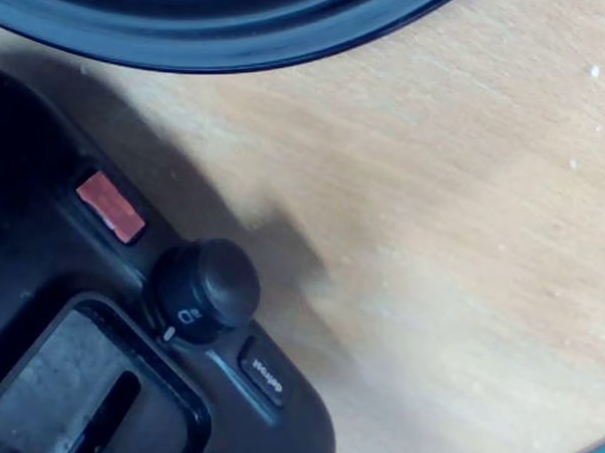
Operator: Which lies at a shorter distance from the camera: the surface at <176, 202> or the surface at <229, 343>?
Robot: The surface at <229, 343>.
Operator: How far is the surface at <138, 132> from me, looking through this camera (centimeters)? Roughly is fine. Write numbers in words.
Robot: Thirty-one centimetres.
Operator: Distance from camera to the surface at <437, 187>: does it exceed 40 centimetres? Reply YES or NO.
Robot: NO.
